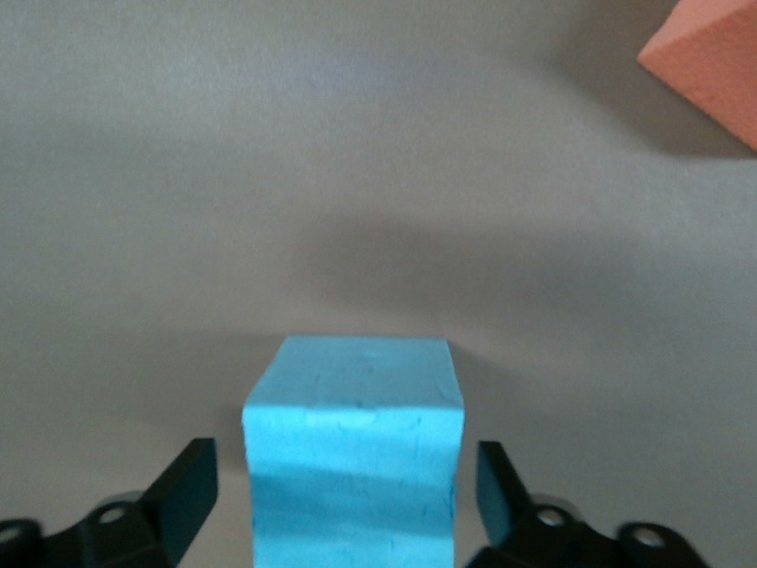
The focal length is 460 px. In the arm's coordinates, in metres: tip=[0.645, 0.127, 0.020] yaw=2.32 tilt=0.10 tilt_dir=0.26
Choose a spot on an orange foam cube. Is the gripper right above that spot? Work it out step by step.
Orange foam cube: pixel (703, 52)
Where the gripper would land: (351, 452)
Gap right in the image ≈ 0.101 m
Gap up in the image ≈ 0.128 m
Image right, in the arm's axes = (cos(yaw), sin(yaw)) = (cos(2.32), sin(2.32)) = (-0.681, 0.732)
Image up, in the arm's axes = (-sin(yaw), cos(yaw)) = (-0.732, -0.681)
Move = gap right × image right + gap up × image up = 0.101 × (-0.681, 0.732) + 0.128 × (-0.732, -0.681) = (-0.162, -0.013) m
Target = tip + move = (0.645, 0.127) + (-0.162, -0.013) = (0.483, 0.114) m
Distance to move = √((-0.162)² + (-0.013)²) = 0.163 m
Lined up (within 0.02 m)? 0.163 ≥ 0.02, so no
